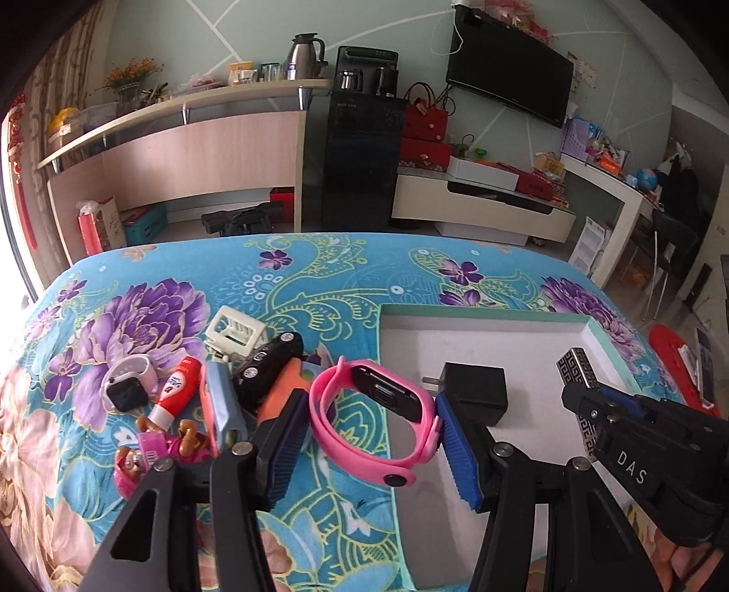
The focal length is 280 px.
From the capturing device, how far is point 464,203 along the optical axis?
51.39 inches

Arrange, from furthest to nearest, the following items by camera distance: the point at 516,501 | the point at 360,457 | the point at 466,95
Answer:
the point at 466,95
the point at 360,457
the point at 516,501

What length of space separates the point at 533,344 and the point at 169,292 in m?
0.43

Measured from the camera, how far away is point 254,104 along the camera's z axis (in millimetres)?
1057

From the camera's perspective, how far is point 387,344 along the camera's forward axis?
260 mm

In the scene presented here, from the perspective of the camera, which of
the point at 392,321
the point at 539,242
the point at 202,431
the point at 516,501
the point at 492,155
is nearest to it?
the point at 516,501

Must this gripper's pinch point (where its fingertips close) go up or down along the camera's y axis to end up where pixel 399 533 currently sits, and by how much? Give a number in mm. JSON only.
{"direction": "down", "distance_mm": 78}

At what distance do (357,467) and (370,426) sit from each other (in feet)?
0.35

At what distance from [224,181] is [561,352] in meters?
1.50

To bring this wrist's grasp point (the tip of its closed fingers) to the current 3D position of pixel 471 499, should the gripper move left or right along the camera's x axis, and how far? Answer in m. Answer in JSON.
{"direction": "right", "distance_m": 0.030}

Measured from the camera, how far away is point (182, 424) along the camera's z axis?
15.0cm

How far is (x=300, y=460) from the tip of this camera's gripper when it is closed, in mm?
88

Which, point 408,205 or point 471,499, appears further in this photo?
point 408,205

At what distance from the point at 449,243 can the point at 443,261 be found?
5.9 cm

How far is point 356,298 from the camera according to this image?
30.4cm

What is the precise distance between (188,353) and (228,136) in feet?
4.24

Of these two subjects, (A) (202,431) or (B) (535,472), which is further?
(A) (202,431)

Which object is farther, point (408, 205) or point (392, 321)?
point (408, 205)

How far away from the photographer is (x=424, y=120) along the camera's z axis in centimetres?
115.9

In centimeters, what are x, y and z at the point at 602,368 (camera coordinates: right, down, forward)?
(29.3, 5.9, 25.9)

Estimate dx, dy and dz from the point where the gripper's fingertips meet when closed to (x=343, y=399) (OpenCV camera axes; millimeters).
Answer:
(-20, 27, 85)

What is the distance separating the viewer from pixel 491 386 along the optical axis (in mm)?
196

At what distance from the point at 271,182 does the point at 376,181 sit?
1.742 feet

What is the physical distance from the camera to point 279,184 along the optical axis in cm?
123.3

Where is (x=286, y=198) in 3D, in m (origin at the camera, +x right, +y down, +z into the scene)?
(-0.426, -0.626, 1.287)

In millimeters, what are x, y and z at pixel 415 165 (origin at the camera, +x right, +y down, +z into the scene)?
(239, -821, 1299)

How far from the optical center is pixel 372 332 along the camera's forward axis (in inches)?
10.74
